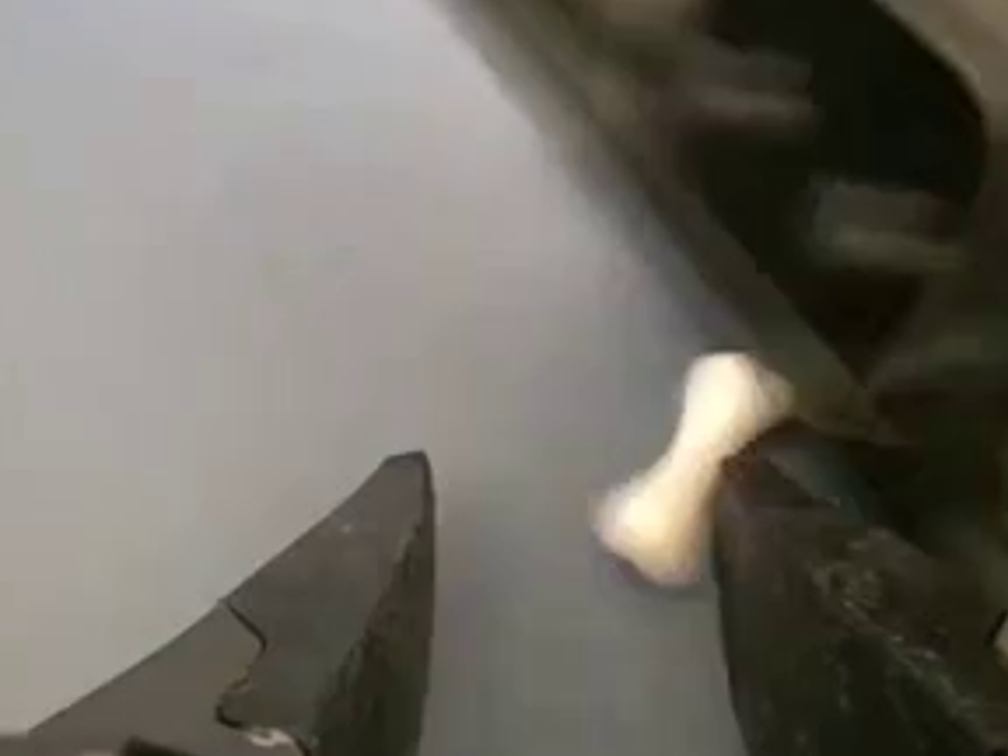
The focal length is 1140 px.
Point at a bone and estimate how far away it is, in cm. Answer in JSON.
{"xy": [656, 519], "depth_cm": 10.7}
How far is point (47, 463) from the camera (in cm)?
12.0
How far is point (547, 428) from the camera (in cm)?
11.7
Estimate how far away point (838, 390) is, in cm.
10.1
